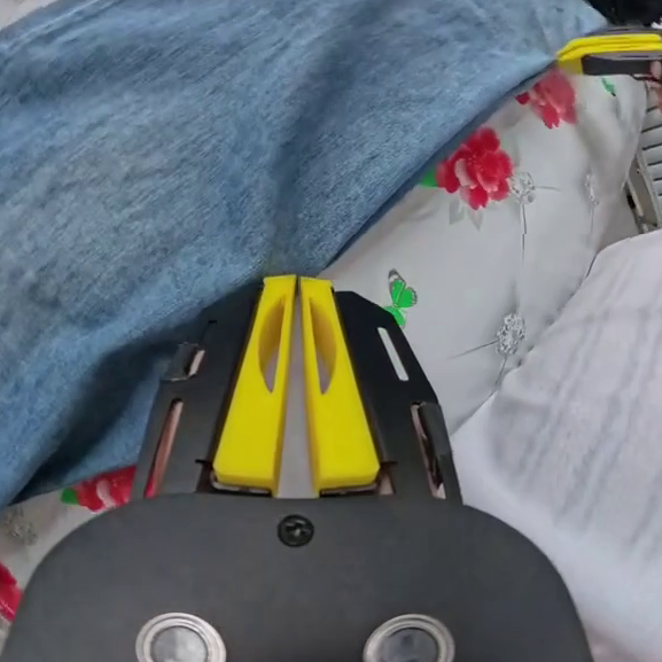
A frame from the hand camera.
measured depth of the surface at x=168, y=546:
5 centimetres
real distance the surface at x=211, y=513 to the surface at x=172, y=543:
1 centimetre
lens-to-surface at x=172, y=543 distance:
5 centimetres
